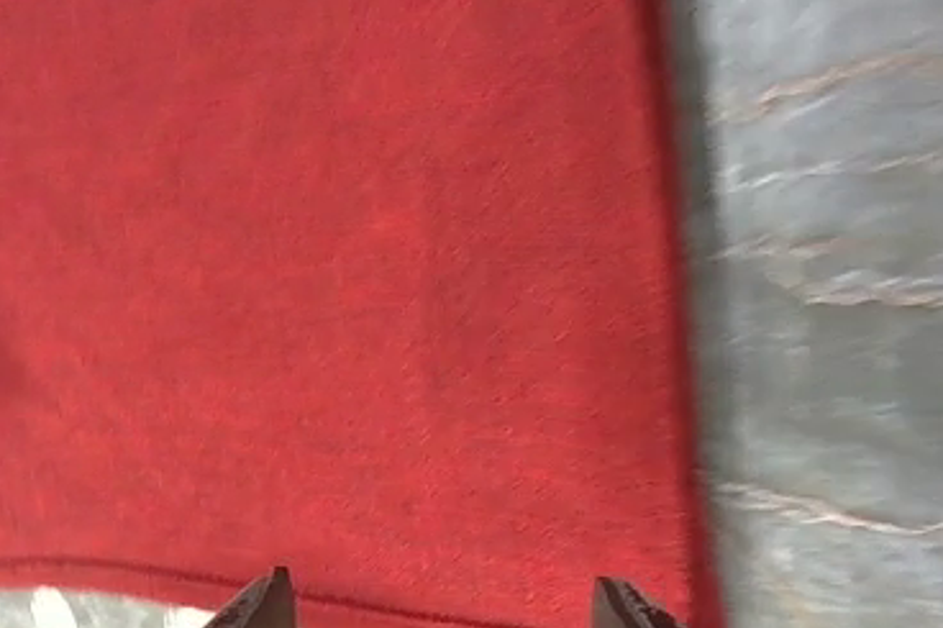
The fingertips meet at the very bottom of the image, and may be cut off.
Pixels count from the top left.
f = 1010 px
Is the red fabric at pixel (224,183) still farther away than 4.4 cm along the line the tool tip is pointing? True or false?

true

In this picture, the red fabric is left of the gripper or right?

left

